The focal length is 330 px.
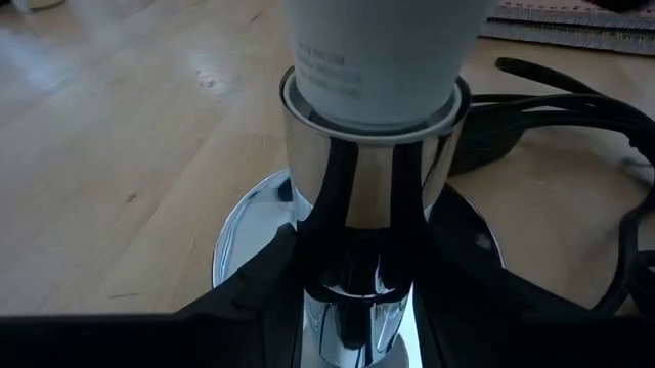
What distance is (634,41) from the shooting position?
0.255m

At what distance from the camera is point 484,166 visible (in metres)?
0.169

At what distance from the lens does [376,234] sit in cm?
8.0

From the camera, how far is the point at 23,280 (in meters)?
0.126

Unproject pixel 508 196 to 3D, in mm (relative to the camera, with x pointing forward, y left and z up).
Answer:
(154, -83, -5)

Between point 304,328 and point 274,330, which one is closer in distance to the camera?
point 274,330

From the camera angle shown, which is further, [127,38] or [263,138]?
[127,38]

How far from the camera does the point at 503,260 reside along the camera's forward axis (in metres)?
0.128

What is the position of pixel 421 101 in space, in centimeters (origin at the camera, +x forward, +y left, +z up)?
(6.2, -1.7, 1.6)

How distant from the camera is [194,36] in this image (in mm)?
284

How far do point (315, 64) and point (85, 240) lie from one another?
13.5 centimetres

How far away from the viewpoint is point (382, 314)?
0.094m

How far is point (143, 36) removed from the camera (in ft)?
0.937

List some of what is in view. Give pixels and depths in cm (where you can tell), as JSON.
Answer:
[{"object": "polished chrome cylindrical socket", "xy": [370, 235], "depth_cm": 8.0}, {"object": "round mirror-finish base plate", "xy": [246, 240]}]

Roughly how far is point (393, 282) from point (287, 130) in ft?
0.160

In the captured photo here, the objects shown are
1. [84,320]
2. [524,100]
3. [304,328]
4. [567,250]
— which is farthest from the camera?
[524,100]

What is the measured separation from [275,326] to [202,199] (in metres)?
0.102

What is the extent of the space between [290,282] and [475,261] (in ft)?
0.147
